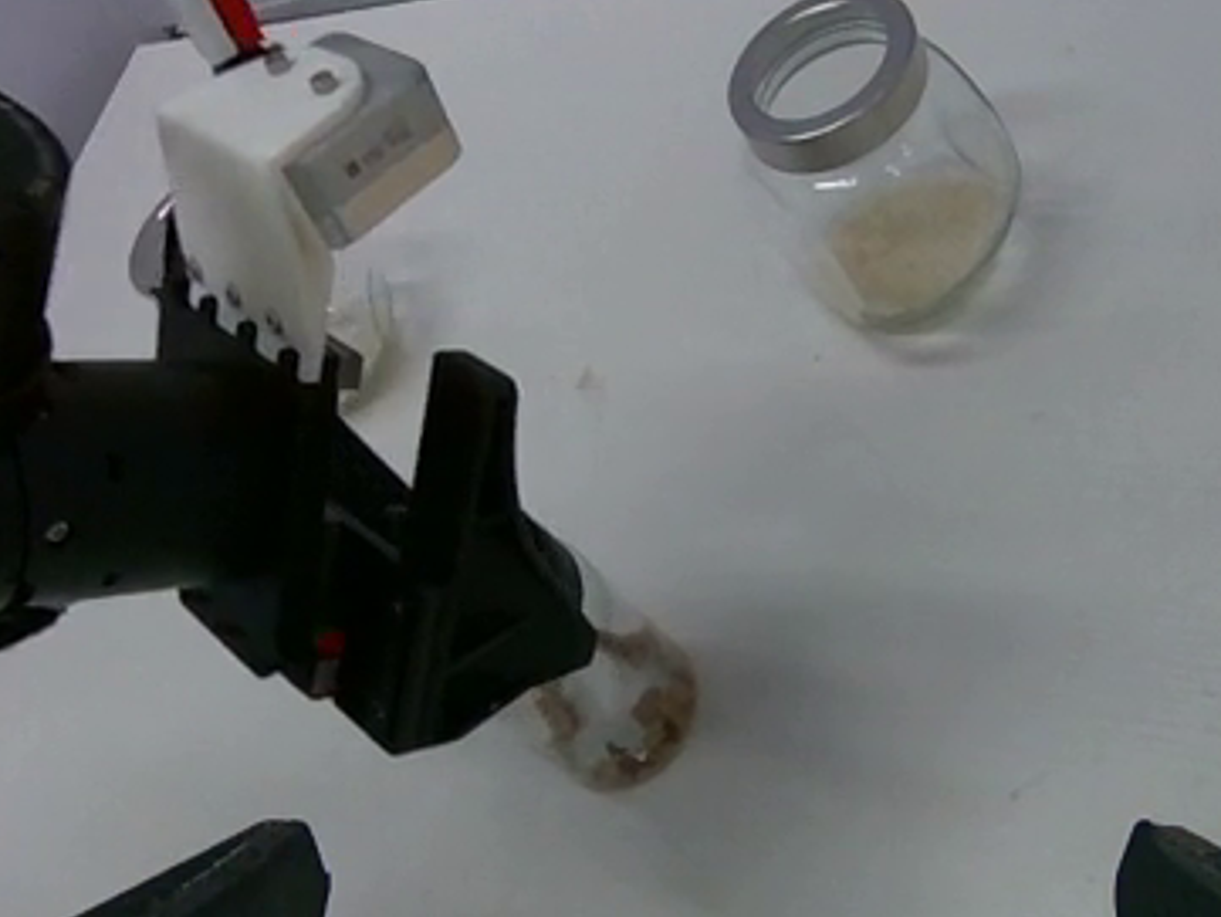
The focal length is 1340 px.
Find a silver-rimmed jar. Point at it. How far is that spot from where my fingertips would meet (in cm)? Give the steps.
Where the fingertips would meet: pixel (712, 841), depth ≈ 14.9 cm
Silver-rimmed jar: pixel (884, 160), depth ≈ 44.8 cm
Forward = object depth - fingertip depth = 44.8 - 14.9 = 29.9 cm
Right of the fingertips ≈ 5.8 cm
Down from the fingertips ≈ -18.7 cm
Distance = √(forward² + right² + down²) = √(29.9² + 5.8² + (-18.7)²) = 35.7 cm
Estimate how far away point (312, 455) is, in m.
0.31
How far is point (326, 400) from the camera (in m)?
0.31
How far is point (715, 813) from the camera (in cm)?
46.9
